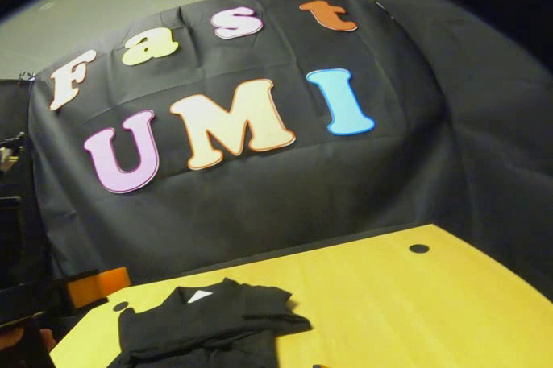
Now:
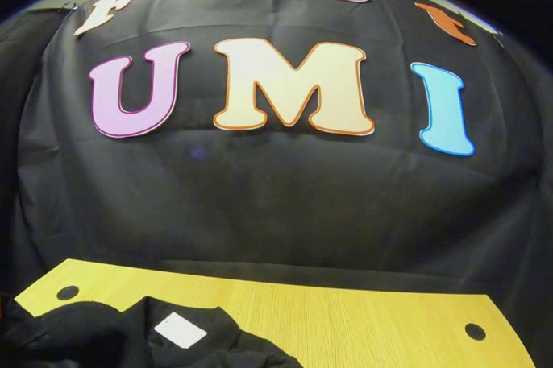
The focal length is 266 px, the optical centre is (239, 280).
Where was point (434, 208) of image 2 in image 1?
[363, 177]
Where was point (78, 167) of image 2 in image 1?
[100, 220]
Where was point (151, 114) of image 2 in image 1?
[145, 170]
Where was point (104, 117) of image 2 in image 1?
[109, 179]
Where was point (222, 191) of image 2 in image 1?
[209, 212]
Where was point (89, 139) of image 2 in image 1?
[102, 198]
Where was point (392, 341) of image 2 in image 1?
[345, 267]
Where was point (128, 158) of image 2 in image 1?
[137, 206]
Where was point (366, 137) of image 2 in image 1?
[291, 145]
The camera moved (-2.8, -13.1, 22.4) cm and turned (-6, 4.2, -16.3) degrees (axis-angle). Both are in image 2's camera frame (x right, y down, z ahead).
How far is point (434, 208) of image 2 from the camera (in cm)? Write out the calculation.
Match in image 1: (363, 177)
Lens distortion: too large to triangulate
Estimated depth ~ 48.7 cm
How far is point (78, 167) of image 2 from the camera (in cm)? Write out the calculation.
Match in image 1: (100, 220)
Lens distortion: too large to triangulate
Estimated depth ~ 57.8 cm
